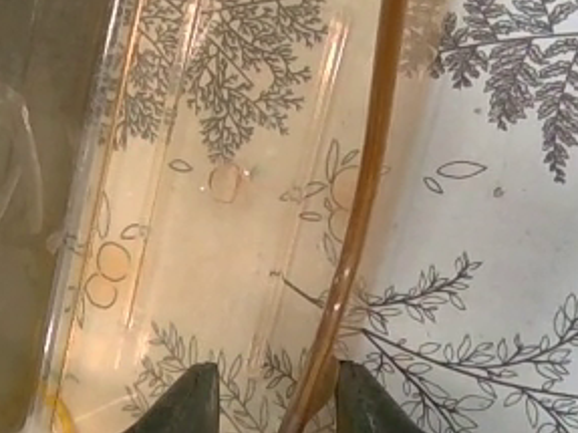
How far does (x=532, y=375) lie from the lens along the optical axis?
15.2 centimetres

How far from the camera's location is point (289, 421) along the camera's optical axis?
0.171 m

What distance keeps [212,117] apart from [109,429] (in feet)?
0.255

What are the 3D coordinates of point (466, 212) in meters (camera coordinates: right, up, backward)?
(0.035, 0.001, -0.157)

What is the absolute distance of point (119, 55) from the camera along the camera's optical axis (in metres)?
0.184

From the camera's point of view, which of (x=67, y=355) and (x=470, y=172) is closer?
(x=470, y=172)

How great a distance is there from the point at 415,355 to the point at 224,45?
0.078 m

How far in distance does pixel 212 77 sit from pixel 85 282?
5.7 cm

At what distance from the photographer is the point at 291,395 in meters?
0.170

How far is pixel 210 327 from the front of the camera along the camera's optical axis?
0.177 m

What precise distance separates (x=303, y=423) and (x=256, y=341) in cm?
2.1

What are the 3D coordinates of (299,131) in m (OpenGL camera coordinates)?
(0.002, 0.018, -0.169)

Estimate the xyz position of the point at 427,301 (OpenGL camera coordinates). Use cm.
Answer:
(2.8, -1.7, -16.0)

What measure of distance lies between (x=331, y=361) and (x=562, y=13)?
3.23 inches

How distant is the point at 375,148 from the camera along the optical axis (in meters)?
0.163

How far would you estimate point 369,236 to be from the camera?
0.538ft

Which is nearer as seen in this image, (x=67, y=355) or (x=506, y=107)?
(x=506, y=107)

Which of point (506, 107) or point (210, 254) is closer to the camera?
point (506, 107)

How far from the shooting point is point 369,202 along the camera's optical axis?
0.164m

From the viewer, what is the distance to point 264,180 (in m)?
0.172

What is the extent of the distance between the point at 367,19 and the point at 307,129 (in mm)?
25
